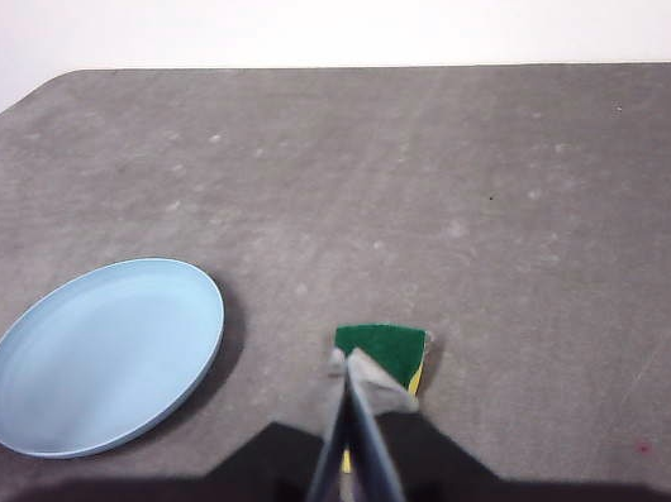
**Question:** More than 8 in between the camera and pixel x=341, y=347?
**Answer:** yes

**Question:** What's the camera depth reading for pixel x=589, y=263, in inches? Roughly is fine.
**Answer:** 19 in from the camera.

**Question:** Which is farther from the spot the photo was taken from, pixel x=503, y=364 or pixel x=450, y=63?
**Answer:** The more distant is pixel x=450, y=63.

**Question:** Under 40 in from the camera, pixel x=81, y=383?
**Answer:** yes

